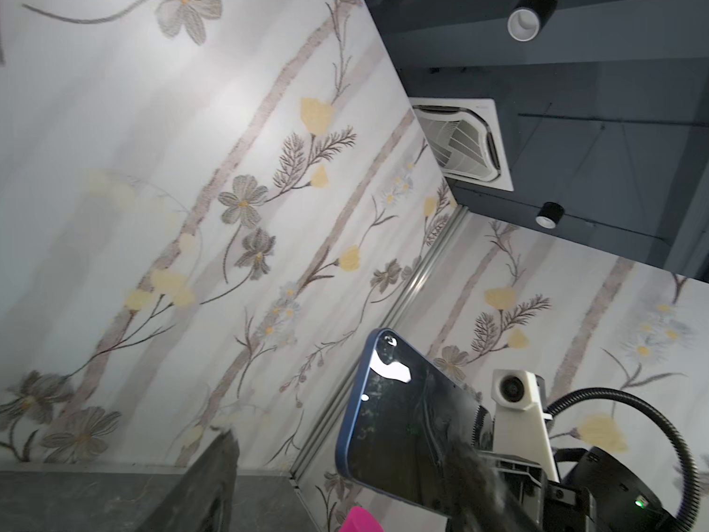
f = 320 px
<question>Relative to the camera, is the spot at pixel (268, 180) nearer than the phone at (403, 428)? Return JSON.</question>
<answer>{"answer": false}</answer>
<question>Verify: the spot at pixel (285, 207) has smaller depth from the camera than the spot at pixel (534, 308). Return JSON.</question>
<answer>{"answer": true}</answer>
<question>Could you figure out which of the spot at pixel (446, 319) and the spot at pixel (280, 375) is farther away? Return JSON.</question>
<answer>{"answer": "spot at pixel (446, 319)"}</answer>
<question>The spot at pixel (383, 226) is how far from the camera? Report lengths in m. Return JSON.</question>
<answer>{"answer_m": 0.882}</answer>
